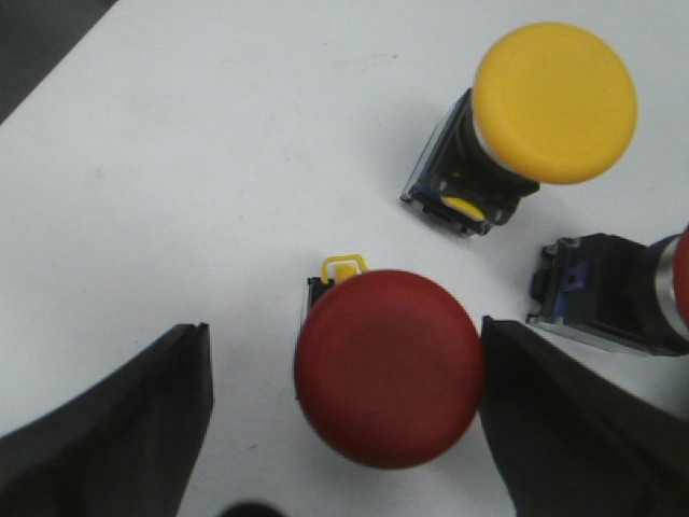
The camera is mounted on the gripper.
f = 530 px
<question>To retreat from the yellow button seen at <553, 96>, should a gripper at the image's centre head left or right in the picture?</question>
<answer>Left.</answer>
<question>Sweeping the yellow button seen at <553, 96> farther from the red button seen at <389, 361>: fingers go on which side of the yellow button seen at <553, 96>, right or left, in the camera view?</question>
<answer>Left.</answer>
